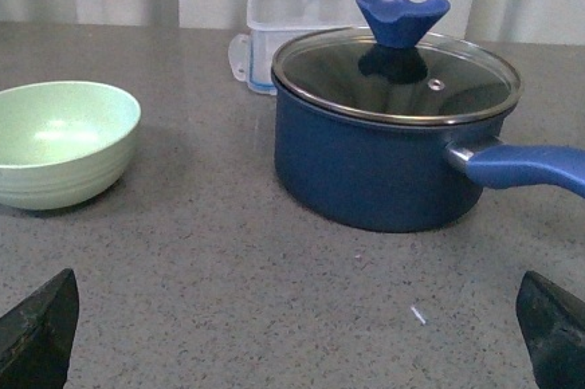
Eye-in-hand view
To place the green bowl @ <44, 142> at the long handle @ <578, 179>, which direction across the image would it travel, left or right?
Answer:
Right
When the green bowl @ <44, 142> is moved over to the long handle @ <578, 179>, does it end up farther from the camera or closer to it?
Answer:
Closer
